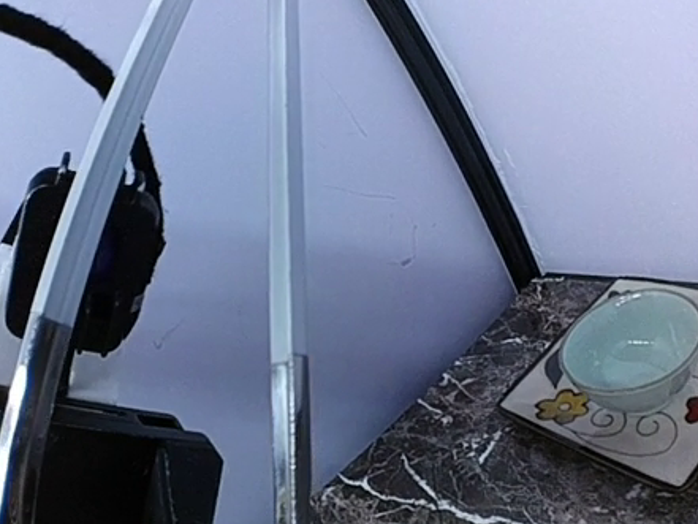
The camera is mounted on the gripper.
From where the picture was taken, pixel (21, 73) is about 419 millimeters away.
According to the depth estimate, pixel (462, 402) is 533 millimeters from the camera.
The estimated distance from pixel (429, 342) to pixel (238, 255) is 261 millimeters.
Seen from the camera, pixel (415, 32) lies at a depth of 608 millimeters.
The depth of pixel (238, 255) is 528 millimeters.
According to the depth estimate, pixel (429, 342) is 648 millimeters from the camera.
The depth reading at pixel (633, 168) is 504 millimeters.
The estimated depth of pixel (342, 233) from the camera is 590 millimeters.
